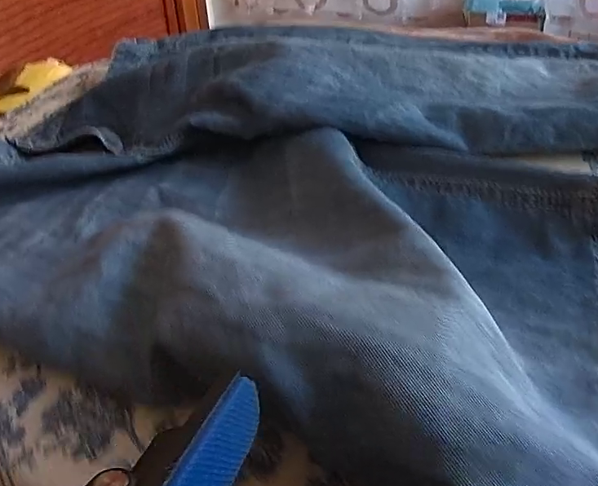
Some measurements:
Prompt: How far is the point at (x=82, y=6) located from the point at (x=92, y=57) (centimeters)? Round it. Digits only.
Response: 13

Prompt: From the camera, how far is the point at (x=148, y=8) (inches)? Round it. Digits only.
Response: 48

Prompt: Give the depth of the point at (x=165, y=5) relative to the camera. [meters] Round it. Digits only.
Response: 1.29

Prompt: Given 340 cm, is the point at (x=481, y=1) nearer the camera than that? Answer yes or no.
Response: yes

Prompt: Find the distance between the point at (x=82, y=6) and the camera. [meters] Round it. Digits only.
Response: 1.02

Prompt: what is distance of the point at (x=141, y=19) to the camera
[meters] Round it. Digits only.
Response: 1.22

